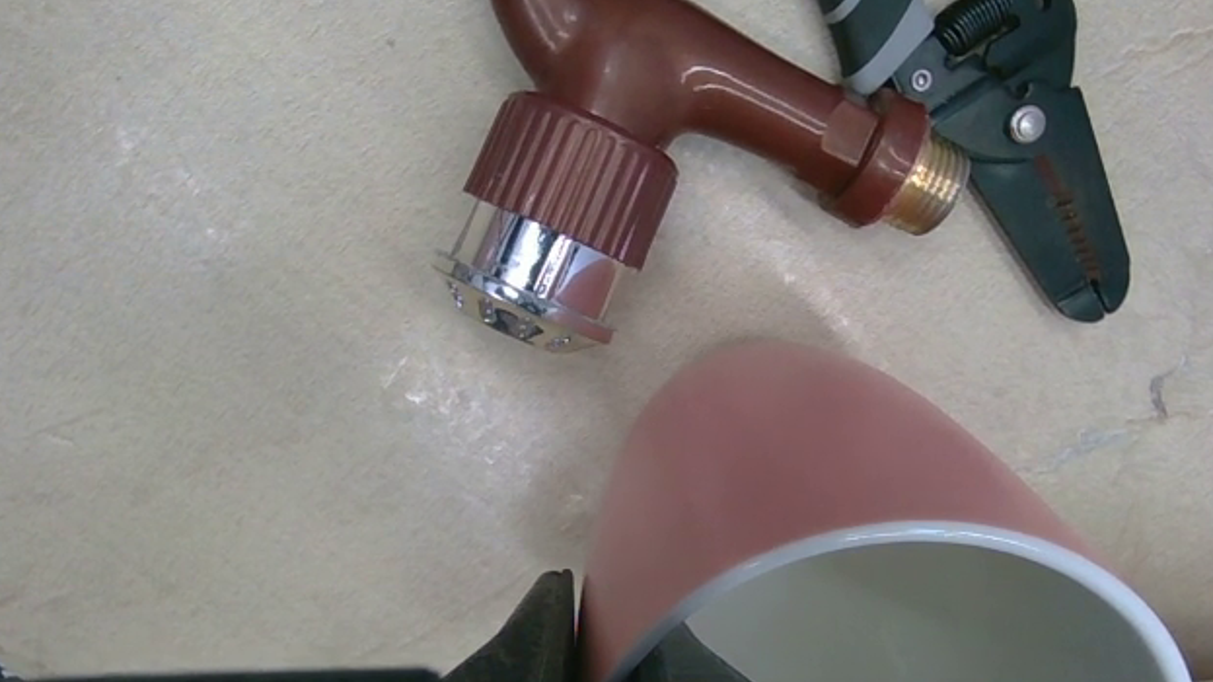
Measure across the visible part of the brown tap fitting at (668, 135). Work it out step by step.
True size ≈ 9.2 cm
Opposite edges: (498, 116), (967, 169)
Apparent size = √((967 − 498)² + (169 − 116)²) = 472 px
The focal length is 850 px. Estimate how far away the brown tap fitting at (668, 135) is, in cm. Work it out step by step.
Distance from the camera = focal length × true size ÷ apparent size = 850 × 9.2 ÷ 472 = 16.6 cm
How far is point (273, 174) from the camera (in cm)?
18.1
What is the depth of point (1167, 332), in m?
0.202
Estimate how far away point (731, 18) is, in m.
0.174
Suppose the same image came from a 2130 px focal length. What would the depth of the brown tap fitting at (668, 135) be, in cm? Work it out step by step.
Distance from the camera = focal length × true size ÷ apparent size = 2130 × 9.2 ÷ 472 = 41.5 cm
